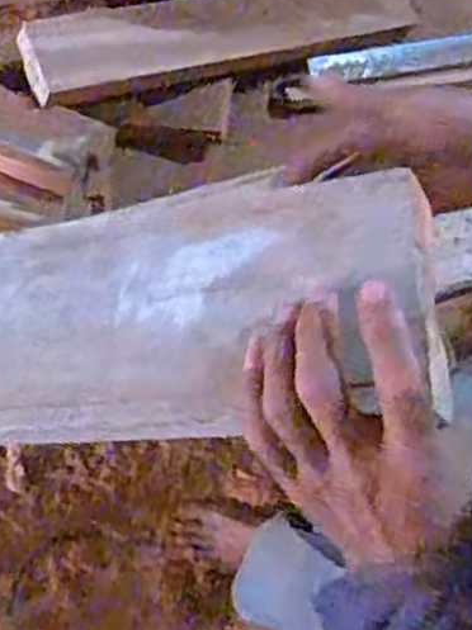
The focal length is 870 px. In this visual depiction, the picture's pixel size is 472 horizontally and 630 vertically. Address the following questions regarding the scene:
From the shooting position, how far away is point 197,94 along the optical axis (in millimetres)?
1314

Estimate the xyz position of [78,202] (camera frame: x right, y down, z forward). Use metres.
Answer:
(-0.224, -0.159, 1.215)

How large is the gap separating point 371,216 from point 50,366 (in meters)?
0.18

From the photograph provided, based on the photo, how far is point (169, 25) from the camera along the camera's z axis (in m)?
1.26

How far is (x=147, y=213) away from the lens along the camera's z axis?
465mm

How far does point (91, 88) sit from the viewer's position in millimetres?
1189

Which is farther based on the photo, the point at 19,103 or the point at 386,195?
the point at 19,103

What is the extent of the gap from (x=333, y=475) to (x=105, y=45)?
954 mm

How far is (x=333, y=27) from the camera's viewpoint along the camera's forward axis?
4.701 ft

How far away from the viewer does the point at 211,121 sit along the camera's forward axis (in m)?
1.36

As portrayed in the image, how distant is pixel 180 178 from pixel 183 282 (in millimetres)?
984

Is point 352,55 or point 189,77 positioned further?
point 352,55

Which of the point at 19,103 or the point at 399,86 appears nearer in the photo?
the point at 19,103

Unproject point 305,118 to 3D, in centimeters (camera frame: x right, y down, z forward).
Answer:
(11.4, -32.3, 143.0)

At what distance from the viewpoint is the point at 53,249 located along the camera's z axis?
1.589 feet

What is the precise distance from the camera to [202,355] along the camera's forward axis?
426 millimetres

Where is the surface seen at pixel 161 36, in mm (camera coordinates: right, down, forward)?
(-107, -409, 1247)

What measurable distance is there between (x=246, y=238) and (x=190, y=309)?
0.04 metres

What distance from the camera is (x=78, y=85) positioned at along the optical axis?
3.887 feet

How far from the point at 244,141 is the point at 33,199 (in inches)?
14.95

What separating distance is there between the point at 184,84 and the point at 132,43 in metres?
0.11

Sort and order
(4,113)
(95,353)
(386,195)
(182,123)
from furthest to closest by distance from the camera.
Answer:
(182,123), (4,113), (95,353), (386,195)

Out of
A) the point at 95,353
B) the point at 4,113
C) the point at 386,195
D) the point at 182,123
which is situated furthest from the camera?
the point at 182,123
